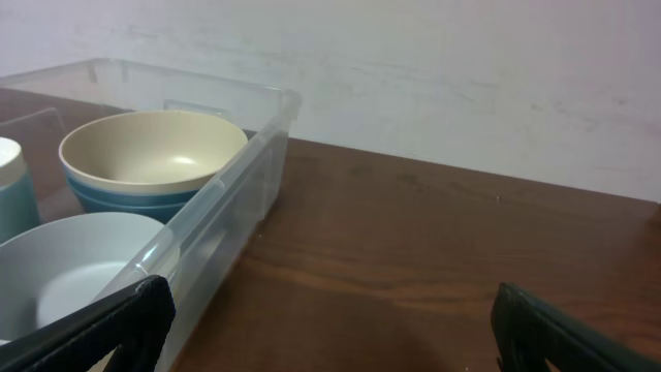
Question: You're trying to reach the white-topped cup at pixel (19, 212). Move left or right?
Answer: Left.

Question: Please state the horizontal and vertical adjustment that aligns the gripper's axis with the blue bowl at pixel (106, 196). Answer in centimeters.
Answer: Left 17.6 cm, down 4.7 cm.

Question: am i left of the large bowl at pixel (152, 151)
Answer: No.

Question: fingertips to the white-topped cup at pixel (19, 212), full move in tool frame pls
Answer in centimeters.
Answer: Left 24.0 cm, down 5.5 cm, forward 15.2 cm.

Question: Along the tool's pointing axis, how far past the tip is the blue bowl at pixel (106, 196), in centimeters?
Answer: 16.3 cm.

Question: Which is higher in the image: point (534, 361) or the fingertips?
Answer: The fingertips.

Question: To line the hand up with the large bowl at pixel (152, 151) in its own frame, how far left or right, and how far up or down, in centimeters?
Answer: Left 20.8 cm, down 5.6 cm.

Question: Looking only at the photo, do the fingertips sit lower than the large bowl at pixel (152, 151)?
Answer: Yes.

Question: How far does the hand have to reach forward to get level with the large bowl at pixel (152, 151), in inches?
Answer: 11.8 in.

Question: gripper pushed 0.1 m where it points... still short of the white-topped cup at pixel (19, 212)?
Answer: Yes.

